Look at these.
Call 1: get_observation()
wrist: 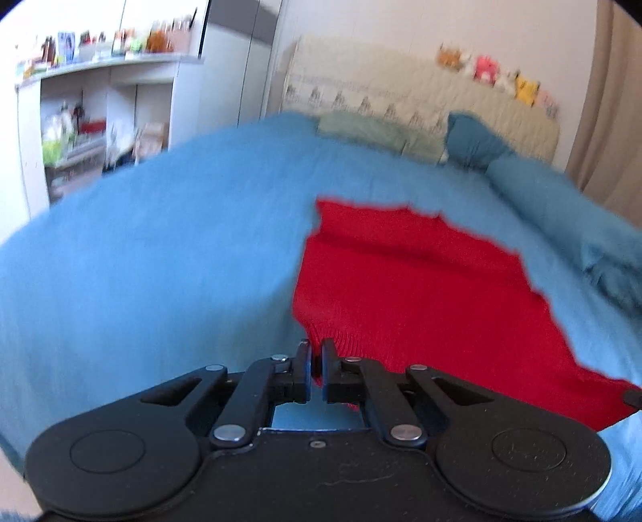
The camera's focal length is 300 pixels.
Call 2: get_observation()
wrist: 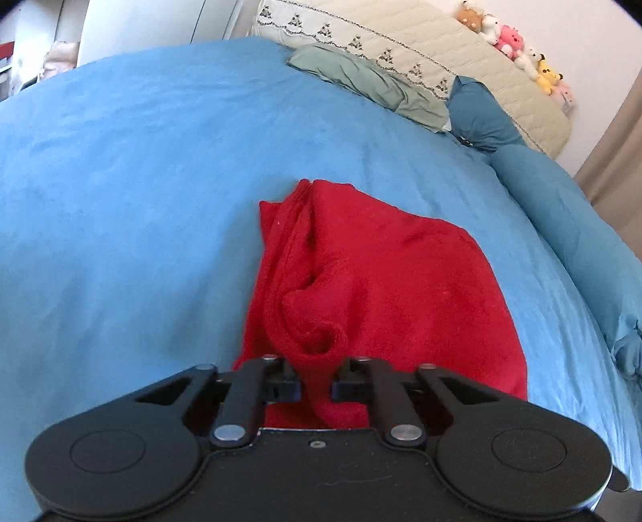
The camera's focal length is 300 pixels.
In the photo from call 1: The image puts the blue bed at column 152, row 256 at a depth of 13.1 in.
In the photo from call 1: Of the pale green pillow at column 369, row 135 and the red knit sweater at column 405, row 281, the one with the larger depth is the pale green pillow.
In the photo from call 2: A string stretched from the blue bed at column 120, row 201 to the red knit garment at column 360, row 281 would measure 7.3 in.
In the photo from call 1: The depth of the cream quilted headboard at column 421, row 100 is 55.7 in.
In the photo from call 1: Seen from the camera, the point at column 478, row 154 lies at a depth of 53.2 in.
